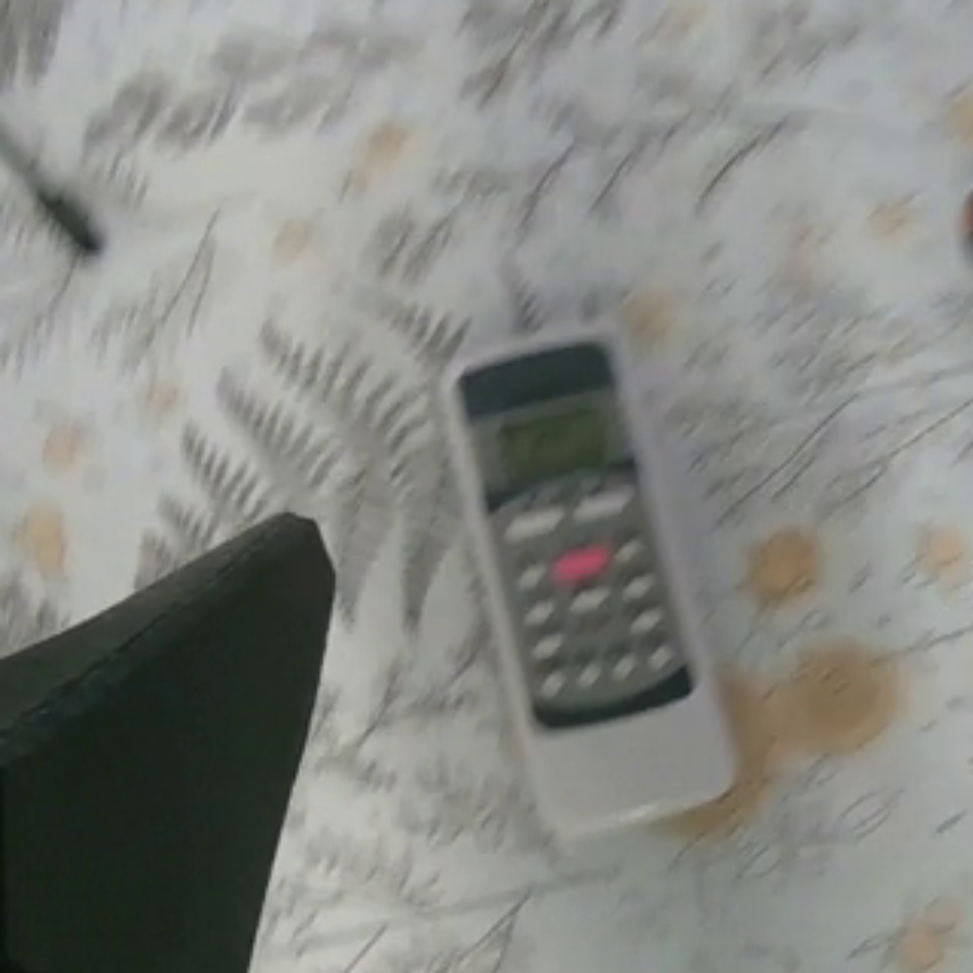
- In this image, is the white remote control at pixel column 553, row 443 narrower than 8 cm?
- Yes.
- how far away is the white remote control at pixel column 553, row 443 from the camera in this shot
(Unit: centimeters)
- About 36.1 cm.
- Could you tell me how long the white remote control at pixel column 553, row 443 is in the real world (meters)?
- About 0.131 m.
